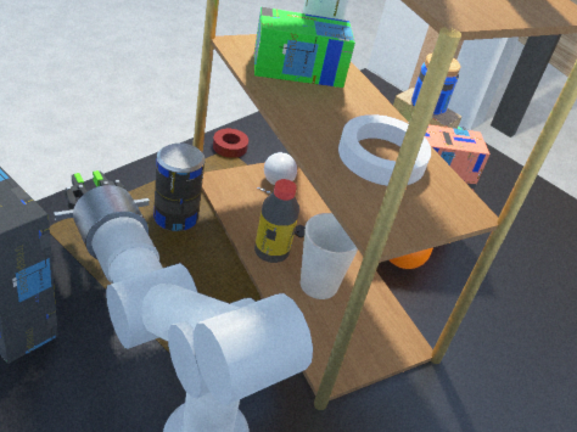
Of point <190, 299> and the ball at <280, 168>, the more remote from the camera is the ball at <280, 168>.
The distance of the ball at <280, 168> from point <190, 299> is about 46.2 cm.
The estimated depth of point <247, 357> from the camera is 53.1 cm.
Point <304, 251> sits 89.8 cm from the camera.
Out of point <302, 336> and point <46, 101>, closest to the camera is point <302, 336>.
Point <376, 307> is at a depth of 94.4 cm.
